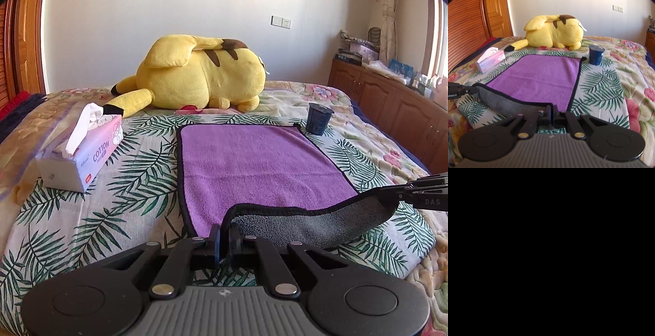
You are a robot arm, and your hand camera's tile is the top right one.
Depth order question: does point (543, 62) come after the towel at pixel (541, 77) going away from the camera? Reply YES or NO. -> YES
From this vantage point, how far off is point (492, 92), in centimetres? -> It's 20.0 centimetres away.
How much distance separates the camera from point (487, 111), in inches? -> Point (487, 111) sits about 8.2 inches away.
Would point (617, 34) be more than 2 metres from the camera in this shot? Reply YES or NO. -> NO
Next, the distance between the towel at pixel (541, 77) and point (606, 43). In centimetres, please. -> I get 59.4 centimetres.
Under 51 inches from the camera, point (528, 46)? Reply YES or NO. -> YES
